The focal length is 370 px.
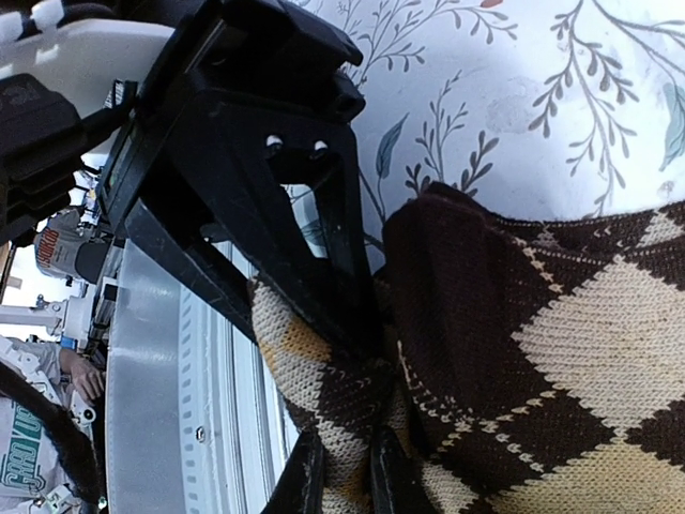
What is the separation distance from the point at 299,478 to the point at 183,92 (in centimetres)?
9.1

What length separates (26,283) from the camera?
1870 millimetres

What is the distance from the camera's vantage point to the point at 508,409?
0.231 ft

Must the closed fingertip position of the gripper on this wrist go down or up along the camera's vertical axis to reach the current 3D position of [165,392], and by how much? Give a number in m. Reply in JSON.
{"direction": "down", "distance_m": 0.060}

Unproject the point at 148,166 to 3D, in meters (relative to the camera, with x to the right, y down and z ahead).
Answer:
(-0.055, -0.024, 0.090)

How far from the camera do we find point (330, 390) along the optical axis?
82mm

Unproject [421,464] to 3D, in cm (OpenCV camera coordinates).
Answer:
(1.9, 5.3, 8.0)

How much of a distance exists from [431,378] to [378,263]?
5.6 cm

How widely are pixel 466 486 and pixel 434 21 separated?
175 mm

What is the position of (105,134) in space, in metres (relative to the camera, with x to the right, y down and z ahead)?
(-0.062, -0.031, 0.077)

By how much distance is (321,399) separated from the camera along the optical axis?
0.08 m

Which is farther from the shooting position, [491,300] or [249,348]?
[249,348]

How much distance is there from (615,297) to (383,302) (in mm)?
69

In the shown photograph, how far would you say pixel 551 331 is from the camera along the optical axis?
0.07 m

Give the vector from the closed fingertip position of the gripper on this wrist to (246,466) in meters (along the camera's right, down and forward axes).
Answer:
(-0.049, 0.052, 0.061)

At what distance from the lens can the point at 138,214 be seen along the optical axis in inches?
3.78

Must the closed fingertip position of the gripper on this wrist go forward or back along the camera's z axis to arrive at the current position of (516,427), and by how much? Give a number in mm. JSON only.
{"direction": "back", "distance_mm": 25}

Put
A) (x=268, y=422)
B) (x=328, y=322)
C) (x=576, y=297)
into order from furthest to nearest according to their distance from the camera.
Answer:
(x=268, y=422) > (x=328, y=322) > (x=576, y=297)

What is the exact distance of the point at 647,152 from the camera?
68 mm

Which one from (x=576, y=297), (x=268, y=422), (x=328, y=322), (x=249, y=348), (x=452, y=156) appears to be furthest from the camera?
(x=249, y=348)

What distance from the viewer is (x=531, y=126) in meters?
0.10

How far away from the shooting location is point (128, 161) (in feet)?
0.31

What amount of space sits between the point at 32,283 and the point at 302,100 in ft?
9.26

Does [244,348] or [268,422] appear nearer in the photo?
[268,422]

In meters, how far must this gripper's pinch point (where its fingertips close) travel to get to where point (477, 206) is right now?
0.08

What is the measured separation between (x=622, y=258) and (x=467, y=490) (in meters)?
0.07
